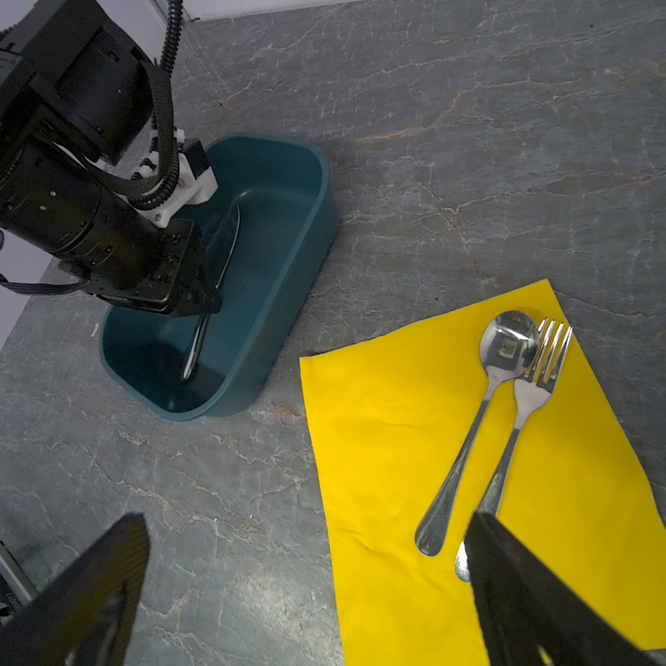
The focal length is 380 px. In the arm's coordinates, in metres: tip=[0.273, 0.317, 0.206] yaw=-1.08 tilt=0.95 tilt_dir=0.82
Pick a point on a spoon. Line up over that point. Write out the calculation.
Spoon: at (473, 439)
Where the gripper would land: (414, 508)
Offset right in the image: about 0.044 m
Offset up in the image: about 0.040 m
Image right, in the arm's axes = (cos(yaw), sin(yaw)) = (cos(-1.08), sin(-1.08)) = (0.471, -0.882)
Image up, in the arm's axes = (-sin(yaw), cos(yaw)) = (0.882, 0.471)
Move = offset right * image right + offset up * image up = 0.044 * (0.471, -0.882) + 0.040 * (0.882, 0.471) = (0.056, -0.020) m
New position = tip + move = (0.273, 0.317) + (0.056, -0.020) = (0.329, 0.297) m
Distance to move = sqrt(0.056^2 + (-0.020)^2) = 0.059 m
Lined up before the move (within 0.02 m)? 0.059 >= 0.02, so no
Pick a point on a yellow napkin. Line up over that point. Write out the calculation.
Yellow napkin: at (401, 461)
Where the gripper would land: (414, 508)
Offset right in the image: about -0.006 m
Offset up in the image: about 0.028 m
Image right, in the arm's axes = (cos(yaw), sin(yaw)) = (cos(-1.08), sin(-1.08)) = (0.471, -0.882)
Image up, in the arm's axes = (-sin(yaw), cos(yaw)) = (0.882, 0.471)
Move = offset right * image right + offset up * image up = -0.006 * (0.471, -0.882) + 0.028 * (0.882, 0.471) = (0.022, 0.018) m
New position = tip + move = (0.273, 0.317) + (0.022, 0.018) = (0.295, 0.335) m
Distance to move = sqrt(0.022^2 + 0.018^2) = 0.028 m
Lined up before the move (within 0.02 m)? 0.028 >= 0.02, so no
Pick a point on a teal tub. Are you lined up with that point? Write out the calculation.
Teal tub: at (303, 276)
Where the gripper would land: (414, 508)
Offset right in the image: about -0.065 m
Offset up in the image: about 0.163 m
Image right, in the arm's axes = (cos(yaw), sin(yaw)) = (cos(-1.08), sin(-1.08)) = (0.471, -0.882)
Image up, in the arm's axes = (-sin(yaw), cos(yaw)) = (0.882, 0.471)
Move = offset right * image right + offset up * image up = -0.065 * (0.471, -0.882) + 0.163 * (0.882, 0.471) = (0.113, 0.134) m
New position = tip + move = (0.273, 0.317) + (0.113, 0.134) = (0.386, 0.451) m
Distance to move = sqrt(0.113^2 + 0.134^2) = 0.175 m
Lined up (within 0.02 m)? 0.175 >= 0.02, so no
